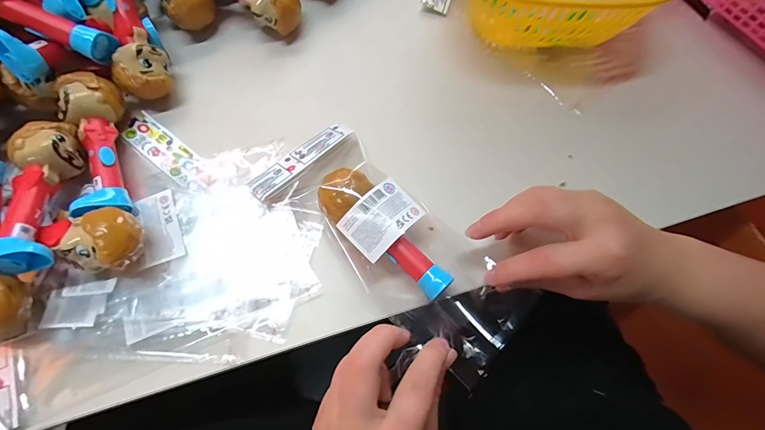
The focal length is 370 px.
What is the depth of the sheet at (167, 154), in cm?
32.1
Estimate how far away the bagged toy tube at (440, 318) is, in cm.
28.2
